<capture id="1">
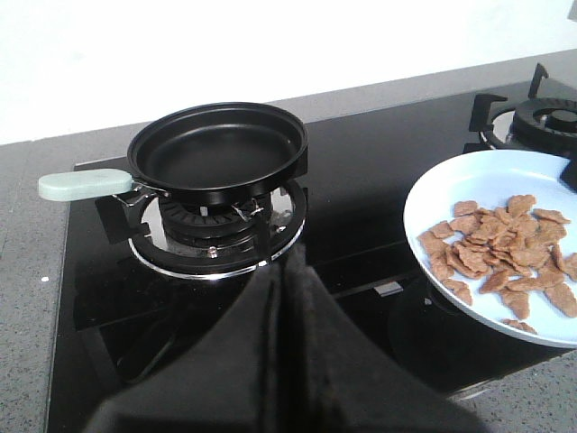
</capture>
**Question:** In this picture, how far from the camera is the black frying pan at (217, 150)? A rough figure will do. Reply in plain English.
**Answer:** About 45 cm.

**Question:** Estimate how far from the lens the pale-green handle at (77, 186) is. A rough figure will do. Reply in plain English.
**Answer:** I'd estimate 31 cm.

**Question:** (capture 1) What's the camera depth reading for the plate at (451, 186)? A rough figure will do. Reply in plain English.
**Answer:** 38 cm, roughly.

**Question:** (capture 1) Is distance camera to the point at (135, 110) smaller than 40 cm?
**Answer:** no

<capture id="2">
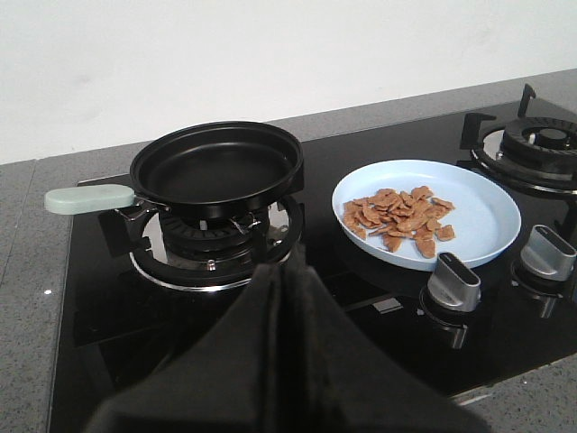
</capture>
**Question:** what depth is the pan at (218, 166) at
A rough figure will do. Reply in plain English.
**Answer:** About 47 cm from the camera.

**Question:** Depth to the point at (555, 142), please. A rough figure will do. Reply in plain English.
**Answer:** Roughly 55 cm.

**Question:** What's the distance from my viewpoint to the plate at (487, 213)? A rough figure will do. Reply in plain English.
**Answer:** Roughly 47 cm from the viewpoint.

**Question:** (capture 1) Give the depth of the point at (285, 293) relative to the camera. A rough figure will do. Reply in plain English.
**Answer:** It's roughly 11 cm from the lens.

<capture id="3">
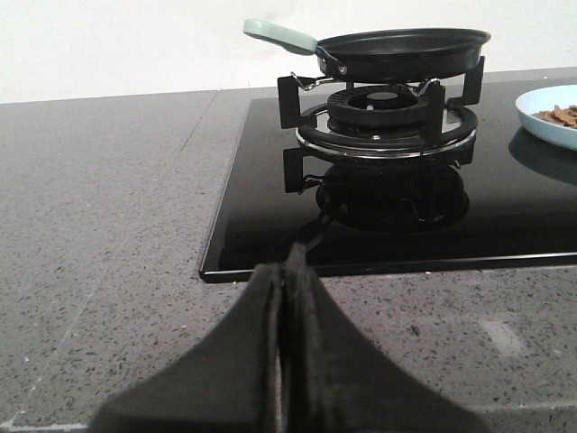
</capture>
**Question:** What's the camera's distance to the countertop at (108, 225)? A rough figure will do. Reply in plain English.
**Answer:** Somewhere near 32 cm.

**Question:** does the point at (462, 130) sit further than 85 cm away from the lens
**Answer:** no

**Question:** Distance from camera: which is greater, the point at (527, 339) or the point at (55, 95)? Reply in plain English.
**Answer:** The point at (55, 95) is the more distant one.

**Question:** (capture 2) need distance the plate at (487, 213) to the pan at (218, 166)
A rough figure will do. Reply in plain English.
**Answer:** It's about 29 cm.

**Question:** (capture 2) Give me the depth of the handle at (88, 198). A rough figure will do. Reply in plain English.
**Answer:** It's roughly 33 cm from the lens.

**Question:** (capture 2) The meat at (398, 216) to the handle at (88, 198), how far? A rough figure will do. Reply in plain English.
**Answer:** Roughly 29 cm in a straight line.

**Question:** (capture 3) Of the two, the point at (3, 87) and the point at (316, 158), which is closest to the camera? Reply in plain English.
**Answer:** The point at (316, 158), I think.

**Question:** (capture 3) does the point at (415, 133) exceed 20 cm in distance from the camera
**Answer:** yes

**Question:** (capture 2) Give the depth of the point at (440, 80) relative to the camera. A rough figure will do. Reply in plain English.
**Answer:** It's about 80 cm away.

